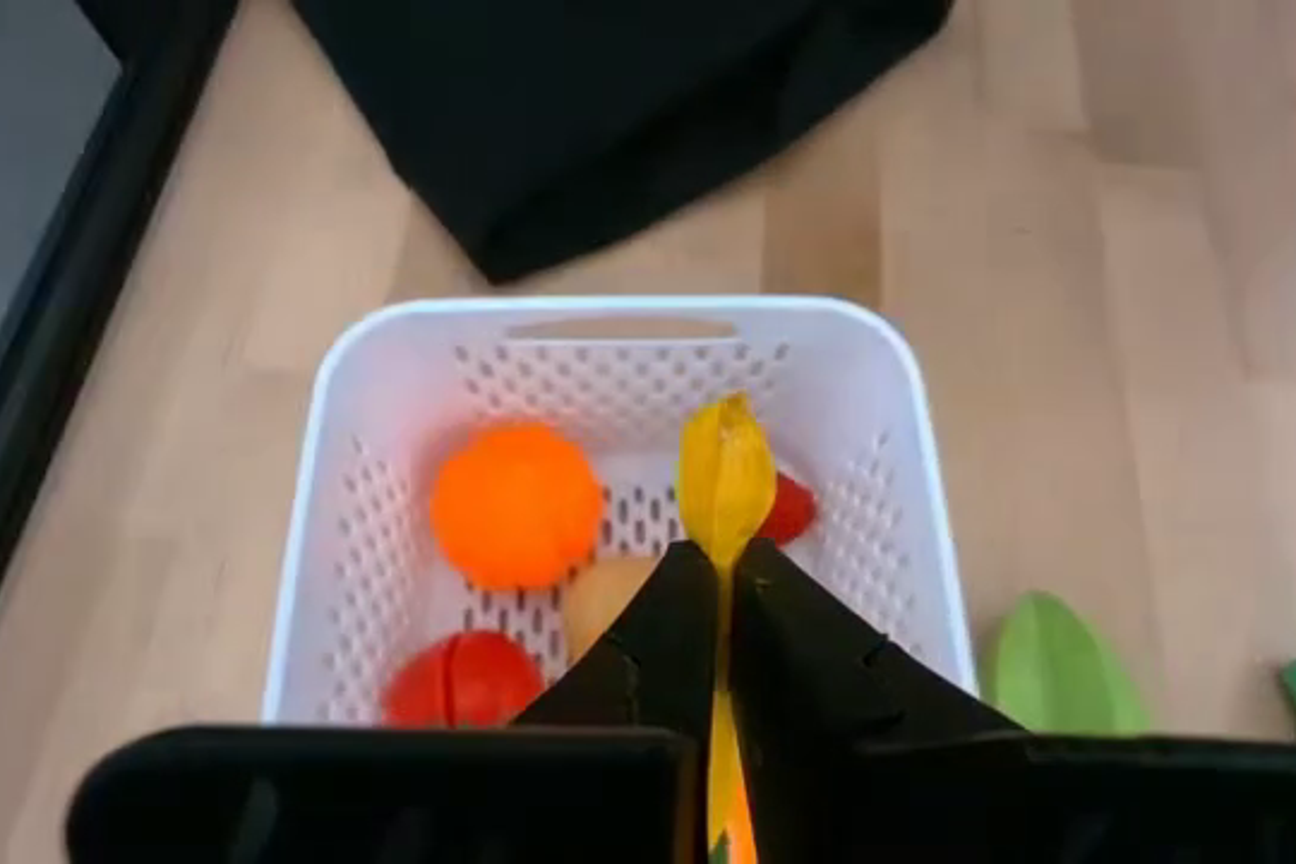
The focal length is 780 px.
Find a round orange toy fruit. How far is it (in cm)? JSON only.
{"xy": [514, 505], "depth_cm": 22.4}
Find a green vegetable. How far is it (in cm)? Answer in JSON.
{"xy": [1059, 685], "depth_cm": 21.5}
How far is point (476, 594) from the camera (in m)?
0.25
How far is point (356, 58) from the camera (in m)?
0.32
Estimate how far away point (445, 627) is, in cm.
24.7
